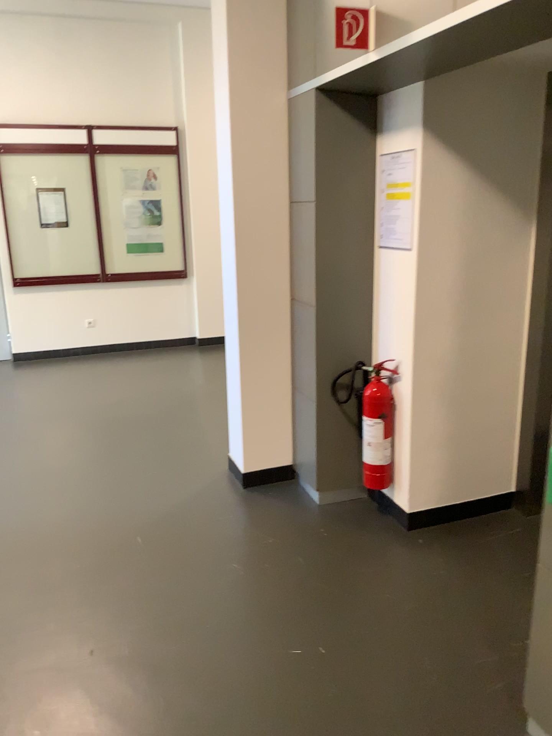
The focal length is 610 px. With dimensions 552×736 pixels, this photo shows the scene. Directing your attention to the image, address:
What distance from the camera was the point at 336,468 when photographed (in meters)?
3.27

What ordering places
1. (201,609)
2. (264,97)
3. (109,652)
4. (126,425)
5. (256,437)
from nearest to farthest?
(109,652), (201,609), (264,97), (256,437), (126,425)

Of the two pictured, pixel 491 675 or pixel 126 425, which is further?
pixel 126 425

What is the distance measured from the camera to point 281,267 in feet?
10.8

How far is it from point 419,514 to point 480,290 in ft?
3.74

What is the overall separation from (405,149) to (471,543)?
1853 mm

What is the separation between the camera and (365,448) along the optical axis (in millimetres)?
3045

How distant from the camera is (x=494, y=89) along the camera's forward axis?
2.66 meters

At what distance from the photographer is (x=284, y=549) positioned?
291 centimetres

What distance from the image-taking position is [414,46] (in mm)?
2049

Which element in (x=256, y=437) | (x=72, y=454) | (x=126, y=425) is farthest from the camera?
(x=126, y=425)

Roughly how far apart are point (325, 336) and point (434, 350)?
550mm

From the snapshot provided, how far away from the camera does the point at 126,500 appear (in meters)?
3.39

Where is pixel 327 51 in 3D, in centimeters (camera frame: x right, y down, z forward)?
(21, -124, 247)

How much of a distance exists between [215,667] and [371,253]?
194 cm

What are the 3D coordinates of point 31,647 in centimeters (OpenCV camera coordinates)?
(-90, 106, 227)

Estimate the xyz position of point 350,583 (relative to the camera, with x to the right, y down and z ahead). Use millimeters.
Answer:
(326, 961, 2629)

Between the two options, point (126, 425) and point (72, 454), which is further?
point (126, 425)

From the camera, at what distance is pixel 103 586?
2.63 m

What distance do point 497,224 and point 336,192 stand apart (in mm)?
764

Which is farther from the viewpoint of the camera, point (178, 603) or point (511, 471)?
point (511, 471)

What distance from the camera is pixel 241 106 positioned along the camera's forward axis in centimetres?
308

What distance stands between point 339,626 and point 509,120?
2.28 metres
